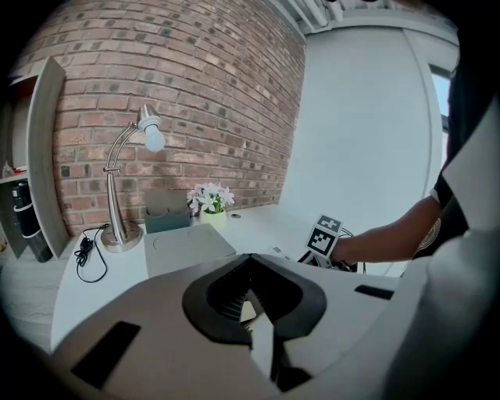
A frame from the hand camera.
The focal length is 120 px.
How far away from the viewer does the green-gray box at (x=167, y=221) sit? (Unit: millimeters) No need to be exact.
366 millimetres
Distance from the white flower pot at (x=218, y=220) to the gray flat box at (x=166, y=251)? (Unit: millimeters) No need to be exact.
255 millimetres
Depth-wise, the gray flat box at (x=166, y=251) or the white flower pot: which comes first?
The gray flat box
